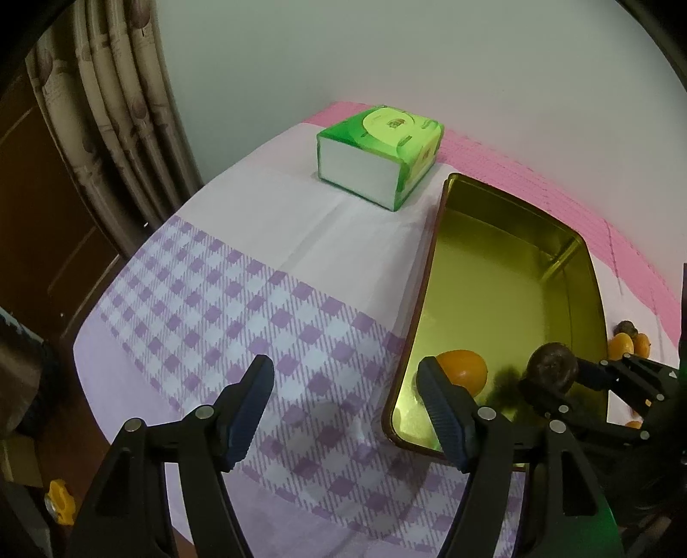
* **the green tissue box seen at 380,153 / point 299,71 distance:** 40.8 cm.
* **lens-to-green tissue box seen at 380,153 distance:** 21.4 cm.
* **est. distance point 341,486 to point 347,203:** 24.6 cm.
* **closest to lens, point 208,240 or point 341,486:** Point 341,486.
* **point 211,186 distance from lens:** 27.2 cm.
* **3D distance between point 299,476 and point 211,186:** 30.9 cm.
